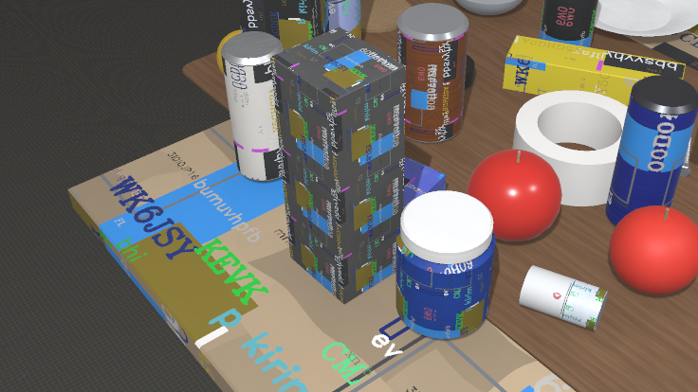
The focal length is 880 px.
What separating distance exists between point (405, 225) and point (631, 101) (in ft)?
0.710

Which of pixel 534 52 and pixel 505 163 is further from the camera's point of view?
pixel 534 52

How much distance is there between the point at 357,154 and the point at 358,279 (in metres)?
0.126

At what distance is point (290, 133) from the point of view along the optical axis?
0.652 metres

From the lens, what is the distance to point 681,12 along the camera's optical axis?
3.383 ft

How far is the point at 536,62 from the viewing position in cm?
90.2

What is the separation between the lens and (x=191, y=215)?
80.0cm

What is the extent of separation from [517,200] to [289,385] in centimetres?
23.3

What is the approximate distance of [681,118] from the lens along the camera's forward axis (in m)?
0.676

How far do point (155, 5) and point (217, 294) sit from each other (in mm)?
2129

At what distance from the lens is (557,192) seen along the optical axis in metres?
0.723

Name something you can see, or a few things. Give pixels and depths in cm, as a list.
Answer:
- coaster (380, 11): 106.1 cm
- can (652, 145): 69.4 cm
- jar (444, 264): 62.5 cm

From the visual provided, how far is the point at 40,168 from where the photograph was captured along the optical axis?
2097 mm

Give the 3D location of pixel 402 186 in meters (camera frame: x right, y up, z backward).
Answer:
(0.041, 0.008, -0.681)

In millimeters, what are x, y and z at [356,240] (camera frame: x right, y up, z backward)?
(5, -35, -677)

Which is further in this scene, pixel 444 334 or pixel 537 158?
pixel 537 158

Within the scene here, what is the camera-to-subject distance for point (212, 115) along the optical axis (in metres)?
2.240

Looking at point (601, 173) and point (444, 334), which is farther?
point (601, 173)
